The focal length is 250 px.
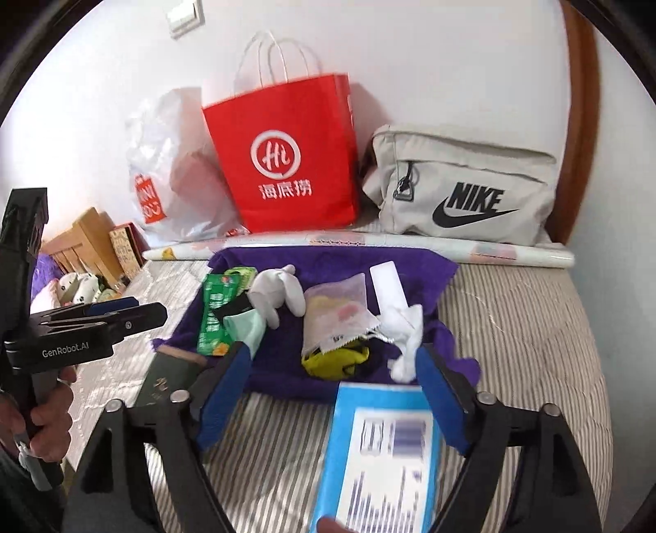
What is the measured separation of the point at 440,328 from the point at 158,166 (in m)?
0.505

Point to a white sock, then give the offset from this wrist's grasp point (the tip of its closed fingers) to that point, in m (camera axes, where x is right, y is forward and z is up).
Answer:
[406, 335], offset (0.068, 0.098, -0.018)

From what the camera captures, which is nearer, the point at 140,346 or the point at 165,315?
the point at 165,315

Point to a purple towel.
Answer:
(329, 261)

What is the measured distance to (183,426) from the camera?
0.060 m

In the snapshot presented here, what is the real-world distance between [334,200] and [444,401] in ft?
1.226

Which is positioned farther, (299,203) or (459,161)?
(299,203)

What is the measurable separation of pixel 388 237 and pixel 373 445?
11.19 inches

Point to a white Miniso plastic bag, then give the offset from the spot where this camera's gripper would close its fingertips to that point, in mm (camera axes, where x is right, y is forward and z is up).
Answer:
(173, 172), offset (-281, 219, 222)

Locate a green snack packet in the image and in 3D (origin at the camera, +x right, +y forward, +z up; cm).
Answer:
[216,316], at (-15.2, 30.1, -5.0)

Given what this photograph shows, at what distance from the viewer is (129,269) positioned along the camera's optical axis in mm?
730

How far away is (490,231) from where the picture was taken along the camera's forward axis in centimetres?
33.1

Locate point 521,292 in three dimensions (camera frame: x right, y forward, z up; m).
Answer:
(0.283, 0.303, -0.021)

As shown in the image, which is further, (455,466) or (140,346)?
(140,346)

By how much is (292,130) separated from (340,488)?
0.427 metres

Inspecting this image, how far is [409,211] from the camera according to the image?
36.4 centimetres

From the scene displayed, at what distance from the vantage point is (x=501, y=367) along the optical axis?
23.5 cm

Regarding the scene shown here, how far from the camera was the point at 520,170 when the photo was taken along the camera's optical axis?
0.288 meters

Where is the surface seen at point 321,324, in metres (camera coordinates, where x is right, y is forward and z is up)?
(-0.013, 0.275, -0.051)

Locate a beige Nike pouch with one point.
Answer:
[463,189]

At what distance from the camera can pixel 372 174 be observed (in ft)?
1.311

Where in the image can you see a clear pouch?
(336, 316)

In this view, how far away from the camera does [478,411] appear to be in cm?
6.8
